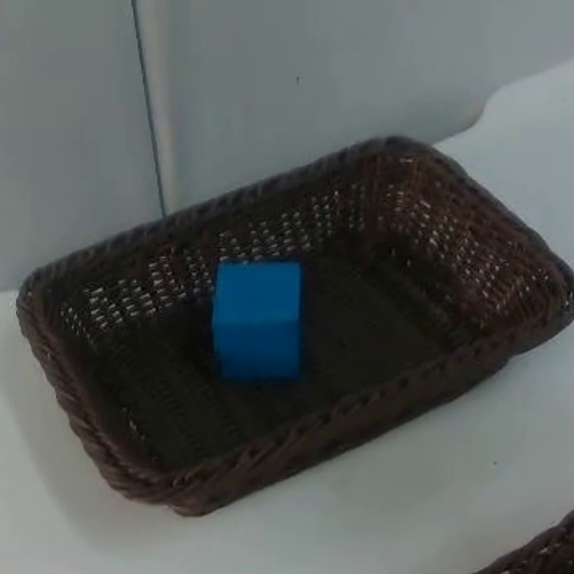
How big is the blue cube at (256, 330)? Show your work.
True size ≈ 6.8 cm
Edges: (256, 263), (256, 379)
Size in pixels = 379 - 263 = 116 px
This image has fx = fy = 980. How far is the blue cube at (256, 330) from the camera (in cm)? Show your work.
Distance from the camera = focal length × true size / size in pixels = 980 × 6.8 / 116 = 57.4 cm
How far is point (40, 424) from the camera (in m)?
0.606
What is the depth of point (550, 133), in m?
0.751
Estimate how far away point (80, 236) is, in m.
0.684
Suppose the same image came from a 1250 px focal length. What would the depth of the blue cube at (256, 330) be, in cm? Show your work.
Distance from the camera = focal length × true size / size in pixels = 1250 × 6.8 / 116 = 73.3 cm
